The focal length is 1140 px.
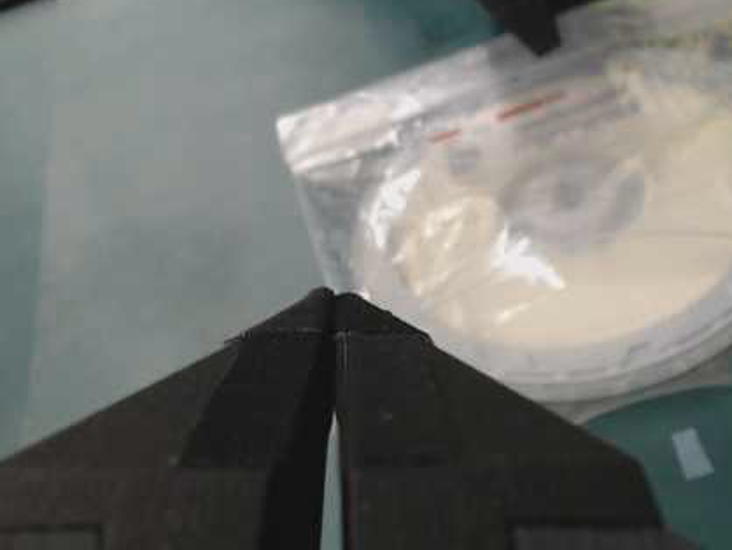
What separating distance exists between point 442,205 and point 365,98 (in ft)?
0.309

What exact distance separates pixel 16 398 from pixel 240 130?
17.0 cm

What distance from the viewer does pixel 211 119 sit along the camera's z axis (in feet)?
1.900

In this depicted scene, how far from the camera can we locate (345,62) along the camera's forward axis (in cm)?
57.4

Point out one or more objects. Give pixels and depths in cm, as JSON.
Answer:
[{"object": "bag", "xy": [331, 141], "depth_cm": 53.4}]

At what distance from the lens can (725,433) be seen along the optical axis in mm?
372

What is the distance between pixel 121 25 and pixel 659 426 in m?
0.424

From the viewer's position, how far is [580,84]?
0.502 metres

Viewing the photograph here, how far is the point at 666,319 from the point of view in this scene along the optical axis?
399 millimetres

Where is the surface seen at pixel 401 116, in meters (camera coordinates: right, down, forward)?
(0.017, -0.073, 0.528)

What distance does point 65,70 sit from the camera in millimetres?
657

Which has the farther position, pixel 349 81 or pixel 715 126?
pixel 349 81

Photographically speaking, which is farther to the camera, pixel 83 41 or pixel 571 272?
pixel 83 41

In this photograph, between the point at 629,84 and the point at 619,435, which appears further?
the point at 629,84

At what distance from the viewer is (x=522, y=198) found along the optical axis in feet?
1.528

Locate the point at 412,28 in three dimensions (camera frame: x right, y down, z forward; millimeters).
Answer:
(23, -124, 574)

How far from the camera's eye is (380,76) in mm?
557

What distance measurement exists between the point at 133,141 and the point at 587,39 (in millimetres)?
234
